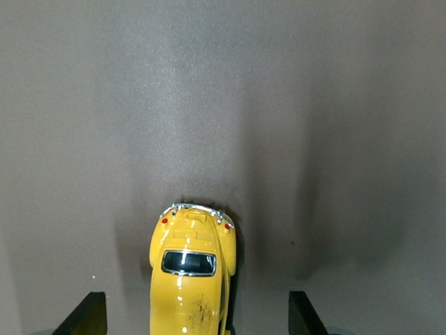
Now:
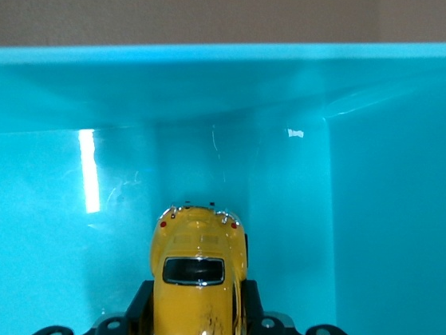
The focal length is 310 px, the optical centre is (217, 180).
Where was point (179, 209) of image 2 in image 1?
moved
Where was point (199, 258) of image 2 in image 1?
moved
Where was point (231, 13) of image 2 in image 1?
[405, 290]
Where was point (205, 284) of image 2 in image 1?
moved
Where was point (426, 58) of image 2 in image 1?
out of view
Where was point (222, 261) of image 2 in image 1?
moved
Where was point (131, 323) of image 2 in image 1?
on the gripper
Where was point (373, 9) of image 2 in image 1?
out of view
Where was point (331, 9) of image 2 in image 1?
out of view
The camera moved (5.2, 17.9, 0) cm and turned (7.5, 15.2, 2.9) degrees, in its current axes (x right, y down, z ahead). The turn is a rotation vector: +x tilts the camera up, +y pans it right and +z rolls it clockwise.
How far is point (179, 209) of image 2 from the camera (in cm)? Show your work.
Match in image 1: it moved, so can't triangulate
Estimated depth: about 14.9 cm
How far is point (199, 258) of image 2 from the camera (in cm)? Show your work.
Match in image 1: it moved, so can't triangulate
Estimated depth: about 12.7 cm
